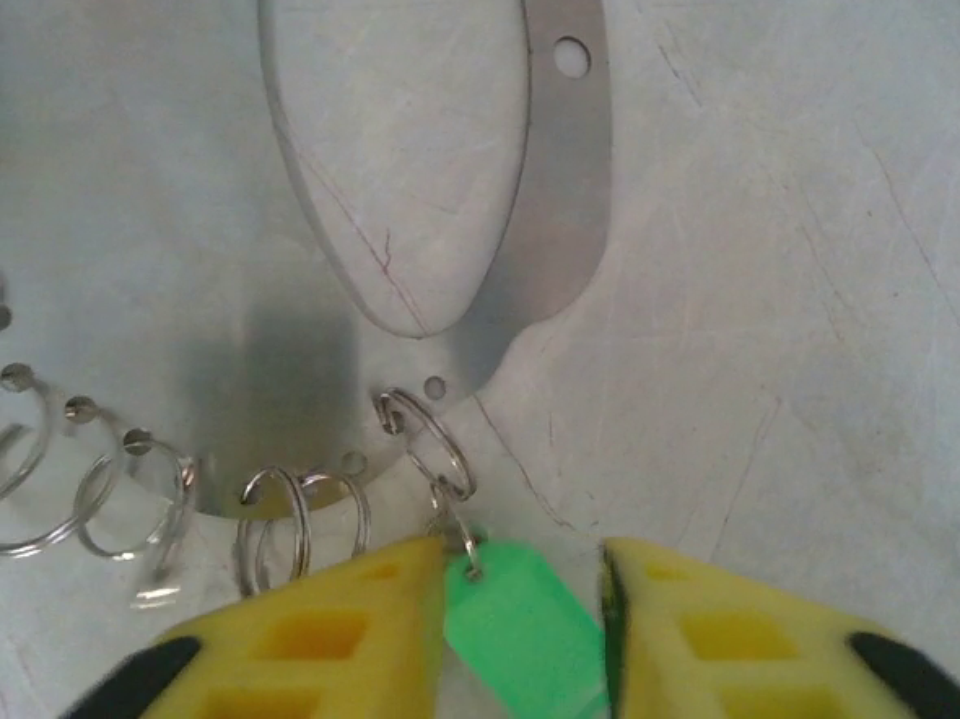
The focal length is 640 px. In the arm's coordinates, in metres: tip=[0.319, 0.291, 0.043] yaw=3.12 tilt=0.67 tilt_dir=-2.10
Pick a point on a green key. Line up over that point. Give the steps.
Green key: at (518, 628)
Going straight down, the gripper lands at: (484, 546)
Error right in the picture ~ 0.003 m
Error up in the picture ~ -0.013 m
Picture right, in the arm's axes = (cos(yaw), sin(yaw)) = (cos(3.12), sin(3.12)) = (-1.000, 0.022)
Picture up, in the arm's axes = (-sin(yaw), cos(yaw)) = (-0.022, -1.000)
Move = error right * picture right + error up * picture up = 0.003 * (-1.000, 0.022) + (-0.013) * (-0.022, -1.000) = (-0.003, 0.013) m
New position = tip + move = (0.319, 0.291) + (-0.003, 0.013) = (0.316, 0.304) m
Distance to move = sqrt((-0.003)**2 + 0.013**2) = 0.013 m
Lined up before the move (within 0.02 m)? 0.013 < 0.02, so yes
